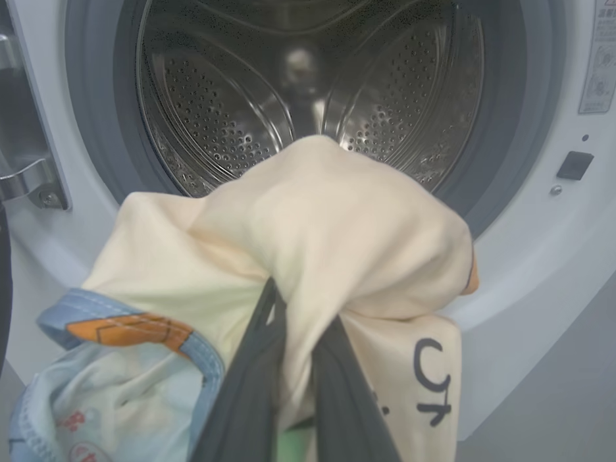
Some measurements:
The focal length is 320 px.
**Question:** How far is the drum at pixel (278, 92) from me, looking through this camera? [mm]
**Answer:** 512 millimeters.

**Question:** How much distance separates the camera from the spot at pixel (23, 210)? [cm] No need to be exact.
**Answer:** 23 centimeters.

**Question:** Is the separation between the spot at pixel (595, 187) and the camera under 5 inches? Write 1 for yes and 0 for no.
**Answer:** 0

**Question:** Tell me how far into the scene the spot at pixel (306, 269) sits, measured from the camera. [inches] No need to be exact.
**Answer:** 3 inches.

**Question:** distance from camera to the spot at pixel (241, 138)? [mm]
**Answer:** 550 millimeters.

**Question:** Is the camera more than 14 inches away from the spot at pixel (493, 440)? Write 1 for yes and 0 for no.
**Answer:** 1

